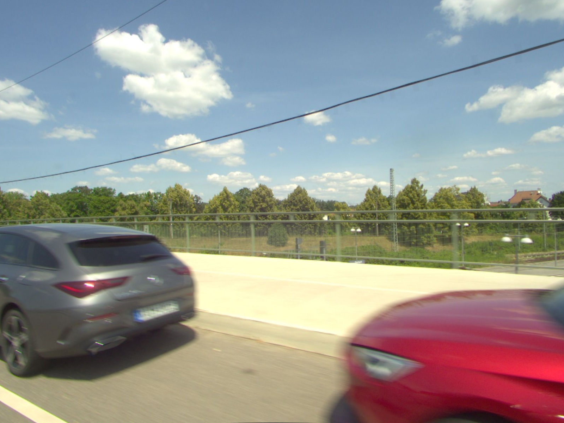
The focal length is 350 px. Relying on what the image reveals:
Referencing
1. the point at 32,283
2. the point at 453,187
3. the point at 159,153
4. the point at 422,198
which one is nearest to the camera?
the point at 32,283

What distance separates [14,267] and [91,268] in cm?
99

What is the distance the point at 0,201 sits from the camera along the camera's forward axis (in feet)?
222

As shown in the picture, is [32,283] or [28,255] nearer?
[32,283]

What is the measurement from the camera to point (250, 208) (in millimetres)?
78771

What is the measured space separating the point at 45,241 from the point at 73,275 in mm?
719

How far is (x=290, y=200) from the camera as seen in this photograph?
79605 mm

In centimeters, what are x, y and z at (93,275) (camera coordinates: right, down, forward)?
(-176, 57, 317)

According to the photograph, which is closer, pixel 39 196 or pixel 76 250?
pixel 76 250

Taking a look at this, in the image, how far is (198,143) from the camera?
38.6ft

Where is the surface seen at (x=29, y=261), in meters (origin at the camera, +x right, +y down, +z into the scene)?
(-2.63, 0.50, 3.51)

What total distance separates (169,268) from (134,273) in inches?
15.5

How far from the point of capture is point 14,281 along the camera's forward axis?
3313 mm

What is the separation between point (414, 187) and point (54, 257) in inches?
2836

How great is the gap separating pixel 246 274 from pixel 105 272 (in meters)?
4.22

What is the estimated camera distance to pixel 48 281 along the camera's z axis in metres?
3.11

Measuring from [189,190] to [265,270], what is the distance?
7351 cm

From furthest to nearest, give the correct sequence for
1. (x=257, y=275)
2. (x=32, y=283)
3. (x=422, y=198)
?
(x=422, y=198), (x=257, y=275), (x=32, y=283)

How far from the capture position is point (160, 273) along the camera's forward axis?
360 cm

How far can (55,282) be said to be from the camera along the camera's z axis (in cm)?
312

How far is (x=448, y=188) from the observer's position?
241ft

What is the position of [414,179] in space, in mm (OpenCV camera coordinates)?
(26446, -6030, 70003)

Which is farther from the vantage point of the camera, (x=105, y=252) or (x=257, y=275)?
(x=257, y=275)
